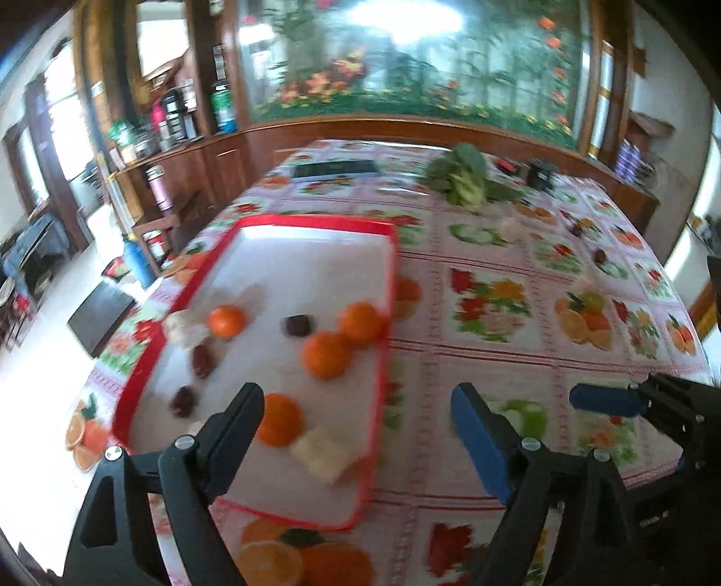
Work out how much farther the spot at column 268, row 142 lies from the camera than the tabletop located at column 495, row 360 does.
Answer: 97.5 cm
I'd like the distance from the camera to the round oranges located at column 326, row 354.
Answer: 19.2 cm
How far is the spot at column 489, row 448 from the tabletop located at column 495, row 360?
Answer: 16.0 cm
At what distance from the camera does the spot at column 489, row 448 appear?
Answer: 7.4 cm
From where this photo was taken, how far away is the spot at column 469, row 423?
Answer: 9.1 cm
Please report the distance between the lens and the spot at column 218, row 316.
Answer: 21.7 cm
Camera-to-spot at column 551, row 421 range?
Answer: 17.1 cm
